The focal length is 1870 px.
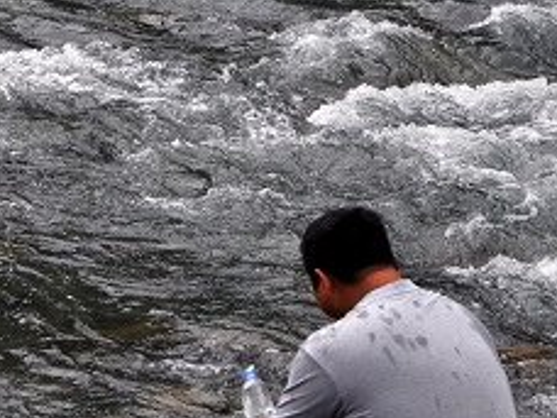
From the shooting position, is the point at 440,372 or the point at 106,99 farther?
the point at 106,99

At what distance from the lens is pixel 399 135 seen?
14288 millimetres

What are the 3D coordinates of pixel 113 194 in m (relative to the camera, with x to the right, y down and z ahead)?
(-1.15, -0.10, 13.00)

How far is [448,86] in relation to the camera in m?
15.7

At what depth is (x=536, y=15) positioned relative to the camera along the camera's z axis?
1737 centimetres

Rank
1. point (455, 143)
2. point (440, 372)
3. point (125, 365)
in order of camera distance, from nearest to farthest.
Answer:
point (440, 372) < point (125, 365) < point (455, 143)

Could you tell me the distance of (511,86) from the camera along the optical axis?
51.3ft

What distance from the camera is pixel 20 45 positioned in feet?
53.6

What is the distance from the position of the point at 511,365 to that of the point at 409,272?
184 cm

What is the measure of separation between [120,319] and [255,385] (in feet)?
11.5

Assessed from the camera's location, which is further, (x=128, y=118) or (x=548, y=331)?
(x=128, y=118)

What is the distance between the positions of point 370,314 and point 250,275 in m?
5.01

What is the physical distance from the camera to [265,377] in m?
10.1

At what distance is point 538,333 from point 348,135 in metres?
3.81

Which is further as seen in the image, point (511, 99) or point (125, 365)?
point (511, 99)

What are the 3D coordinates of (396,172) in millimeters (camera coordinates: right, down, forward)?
(850, -263, 13559)

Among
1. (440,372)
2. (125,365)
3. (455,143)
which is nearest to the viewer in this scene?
(440,372)

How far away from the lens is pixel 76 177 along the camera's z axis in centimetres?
1328

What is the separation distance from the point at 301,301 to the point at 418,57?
535cm

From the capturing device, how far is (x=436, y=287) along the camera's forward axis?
11616 millimetres

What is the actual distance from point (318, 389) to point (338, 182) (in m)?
6.87

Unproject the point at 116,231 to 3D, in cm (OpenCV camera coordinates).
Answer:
(-107, 14, 1227)

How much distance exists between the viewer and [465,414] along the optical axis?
21.8 feet
